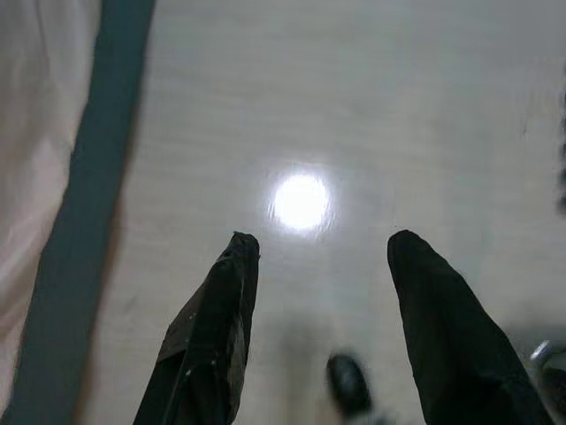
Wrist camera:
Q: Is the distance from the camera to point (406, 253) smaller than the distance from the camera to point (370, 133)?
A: yes
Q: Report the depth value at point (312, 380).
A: 67.8 cm
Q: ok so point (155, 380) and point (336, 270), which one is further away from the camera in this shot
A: point (336, 270)
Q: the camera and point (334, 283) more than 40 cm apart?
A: yes
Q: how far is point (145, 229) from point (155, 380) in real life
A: 79.3 cm
